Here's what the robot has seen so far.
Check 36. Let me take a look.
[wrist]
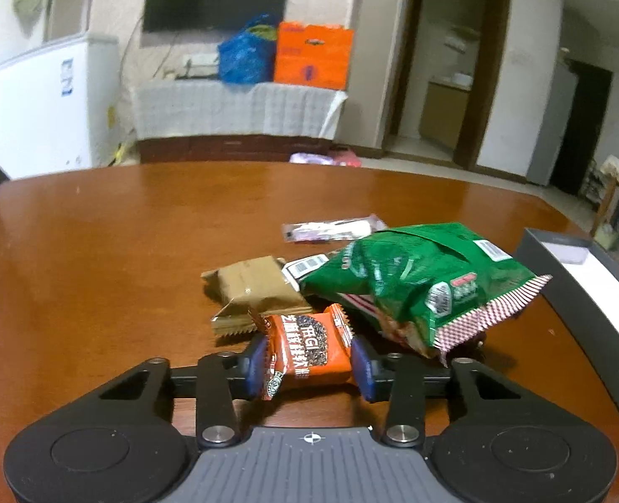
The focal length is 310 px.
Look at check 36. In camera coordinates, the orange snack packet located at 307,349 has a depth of 13.6 cm.
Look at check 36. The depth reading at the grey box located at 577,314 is 21.2 cm.
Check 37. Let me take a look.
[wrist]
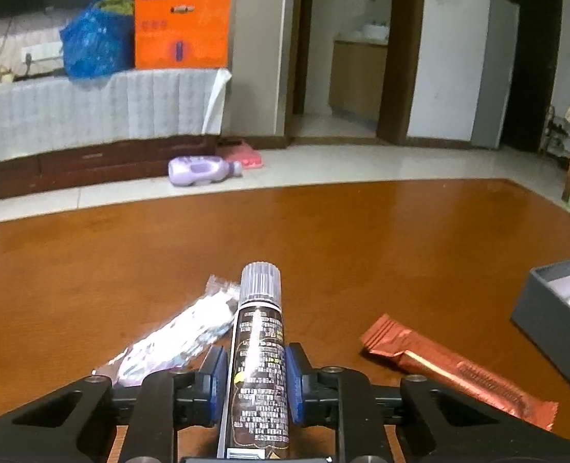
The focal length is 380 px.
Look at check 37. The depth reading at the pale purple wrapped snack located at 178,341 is 19.7 cm.
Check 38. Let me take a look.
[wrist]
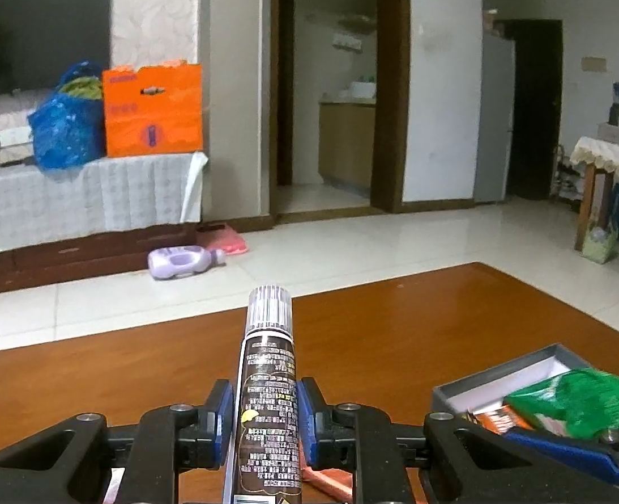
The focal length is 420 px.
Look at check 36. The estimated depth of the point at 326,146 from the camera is 186.4 cm.
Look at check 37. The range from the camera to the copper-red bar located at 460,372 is 18.6 cm.
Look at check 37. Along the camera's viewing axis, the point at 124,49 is 144.4 cm out.
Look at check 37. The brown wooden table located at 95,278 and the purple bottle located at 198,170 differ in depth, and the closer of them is the brown wooden table.
